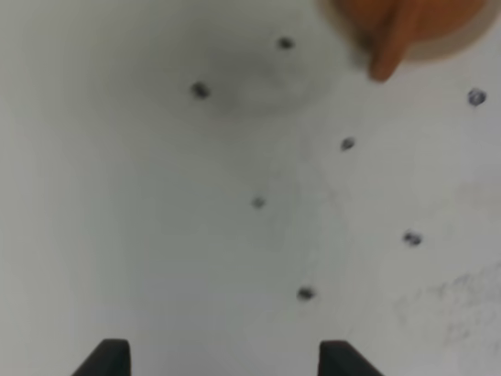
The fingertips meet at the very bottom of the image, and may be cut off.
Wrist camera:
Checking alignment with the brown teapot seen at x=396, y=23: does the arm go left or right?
Right.
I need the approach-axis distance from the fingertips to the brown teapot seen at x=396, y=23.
208 millimeters.
